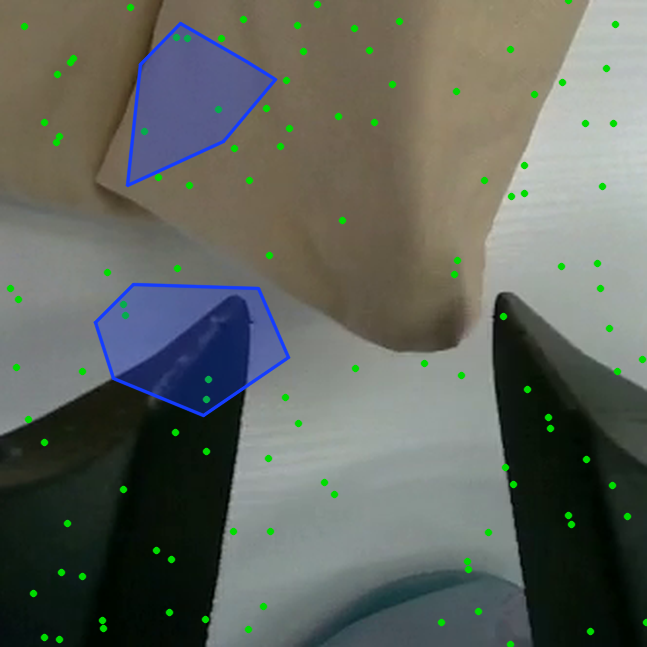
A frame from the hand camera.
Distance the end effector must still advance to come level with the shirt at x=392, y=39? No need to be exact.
0.03 metres

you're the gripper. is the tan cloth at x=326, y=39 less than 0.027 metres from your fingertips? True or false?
false

